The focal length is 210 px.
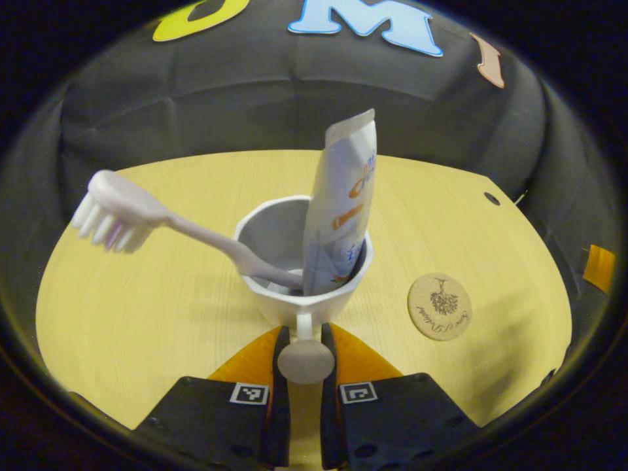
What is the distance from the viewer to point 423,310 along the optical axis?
6.86 inches

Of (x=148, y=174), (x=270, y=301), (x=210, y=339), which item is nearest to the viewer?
(x=270, y=301)

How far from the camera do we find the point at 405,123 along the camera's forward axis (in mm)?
416

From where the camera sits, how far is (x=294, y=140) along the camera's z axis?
457mm

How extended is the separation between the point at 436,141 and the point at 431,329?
538mm

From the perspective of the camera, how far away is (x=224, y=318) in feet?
0.524

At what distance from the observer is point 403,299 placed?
0.186 metres

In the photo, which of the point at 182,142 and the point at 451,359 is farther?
the point at 182,142

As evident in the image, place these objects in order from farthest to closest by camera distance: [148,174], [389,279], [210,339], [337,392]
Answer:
[148,174] → [389,279] → [210,339] → [337,392]

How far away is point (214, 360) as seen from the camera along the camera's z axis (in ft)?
0.435

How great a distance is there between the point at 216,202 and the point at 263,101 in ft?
0.992

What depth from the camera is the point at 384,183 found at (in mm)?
336

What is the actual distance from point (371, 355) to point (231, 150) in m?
0.538

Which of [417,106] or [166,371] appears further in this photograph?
[417,106]

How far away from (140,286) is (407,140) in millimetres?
627

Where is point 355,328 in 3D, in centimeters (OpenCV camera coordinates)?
(3.8, 9.2, 16.5)

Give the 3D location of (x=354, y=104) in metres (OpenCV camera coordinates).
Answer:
(0.098, -0.336, 0.383)

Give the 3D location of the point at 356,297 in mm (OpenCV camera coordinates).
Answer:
(41, 66, 188)

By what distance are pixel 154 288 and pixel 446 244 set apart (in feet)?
1.170

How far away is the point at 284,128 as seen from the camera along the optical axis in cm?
42.9

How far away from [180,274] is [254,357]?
14.8 cm

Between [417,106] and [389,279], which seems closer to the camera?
[389,279]

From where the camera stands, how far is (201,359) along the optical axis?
0.428 ft
